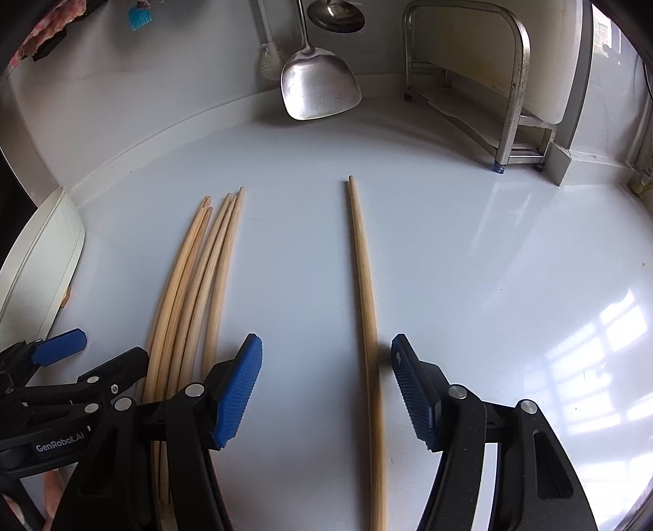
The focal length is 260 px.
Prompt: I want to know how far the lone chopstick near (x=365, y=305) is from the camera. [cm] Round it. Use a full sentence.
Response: The distance from the camera to the lone chopstick near (x=365, y=305) is 14 cm.

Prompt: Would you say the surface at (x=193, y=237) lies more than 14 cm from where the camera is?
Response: Yes.

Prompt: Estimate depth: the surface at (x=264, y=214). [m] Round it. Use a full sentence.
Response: The range from the camera to the surface at (x=264, y=214) is 0.20 m.

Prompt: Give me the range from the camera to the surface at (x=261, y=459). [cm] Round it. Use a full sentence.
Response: From the viewpoint of this photo, the surface at (x=261, y=459) is 10 cm away.

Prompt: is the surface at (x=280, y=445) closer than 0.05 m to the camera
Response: No.

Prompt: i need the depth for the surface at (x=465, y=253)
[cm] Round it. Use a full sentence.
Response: Seen from the camera, the surface at (x=465, y=253) lies at a depth of 15 cm.

